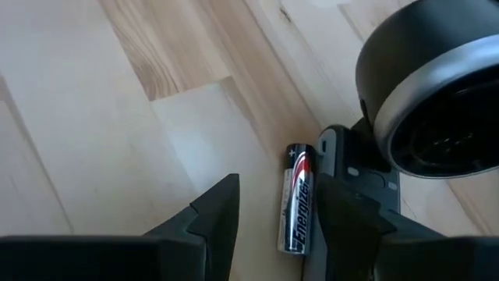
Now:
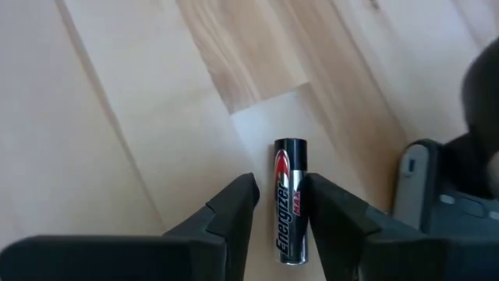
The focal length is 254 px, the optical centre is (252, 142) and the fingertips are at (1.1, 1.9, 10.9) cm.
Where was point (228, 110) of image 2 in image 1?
[149, 97]
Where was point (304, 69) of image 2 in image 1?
[226, 65]
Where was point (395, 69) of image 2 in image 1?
[309, 72]
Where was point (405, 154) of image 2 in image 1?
[320, 137]
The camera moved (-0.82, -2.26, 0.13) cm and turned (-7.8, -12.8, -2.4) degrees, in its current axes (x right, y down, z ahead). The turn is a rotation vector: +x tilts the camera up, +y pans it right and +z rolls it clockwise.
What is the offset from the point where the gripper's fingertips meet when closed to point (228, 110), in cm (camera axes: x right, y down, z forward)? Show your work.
Same point in image 1: (149, 97)
Lens distortion: small
Without the rotation = (149, 97) rotated by (7.8, 12.8, 2.4) degrees = (211, 61)
Parallax in y = 61 - 110 = -49 px
Pixels from centre = 61 - 142 = -81 px
Depth = (focal length * move down - pixels from centre * move ahead) / parallax = (254 * (-2.26) - (-81) * 0.13) / (-49) = (-574.04 - (-10.53)) / (-49) = -563.51 / (-49) = 11.5 cm
Right of the camera = (x - centre x) * depth / focal length = (228 - 252) * 11.5 / 254 = -1.1 cm
Down from the camera = (y - centre y) * depth / focal length = (110 - 142) * 11.5 / 254 = -1.4 cm
Offset = (right, down, depth) - fingertips = (-1.1, -1.4, 11.5) - (1.1, 1.9, 10.9) = (-2.2, -3.3, 0.6) cm
Would closing now pinch that exact spot? no
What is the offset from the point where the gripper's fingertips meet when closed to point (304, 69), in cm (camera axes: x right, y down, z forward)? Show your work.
Same point in image 1: (226, 65)
Lens distortion: small
Without the rotation = (226, 65) rotated by (7.8, 12.8, 2.4) degrees = (287, 25)
Parallax in y = 25 - 69 = -44 px
Pixels from centre = 25 - 142 = -117 px
Depth = (focal length * move down - pixels from centre * move ahead) / parallax = (254 * (-2.26) - (-117) * 0.13) / (-44) = (-574.04 - (-15.21)) / (-44) = -558.83 / (-44) = 12.7 cm
Right of the camera = (x - centre x) * depth / focal length = (304 - 252) * 12.7 / 254 = 2.6 cm
Down from the camera = (y - centre y) * depth / focal length = (69 - 142) * 12.7 / 254 = -3.6 cm
Offset = (right, down, depth) - fingertips = (2.6, -3.6, 12.7) - (1.1, 1.9, 10.9) = (1.5, -5.5, 1.8) cm
Would closing now pinch that exact spot? no
